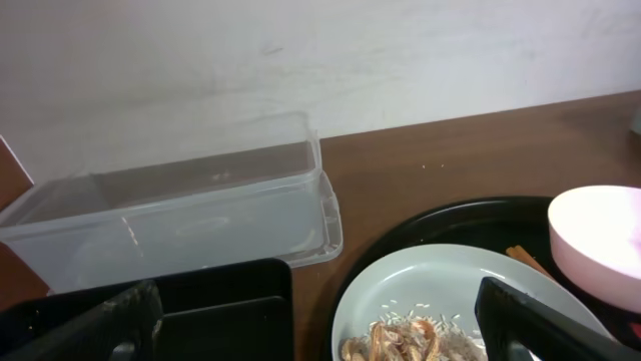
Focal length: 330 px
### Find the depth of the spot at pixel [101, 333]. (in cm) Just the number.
7.0

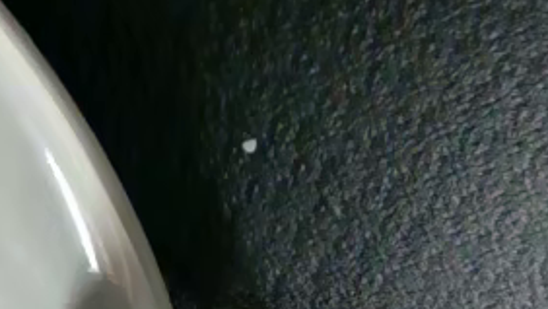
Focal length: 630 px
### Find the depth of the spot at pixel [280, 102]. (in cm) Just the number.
8.4

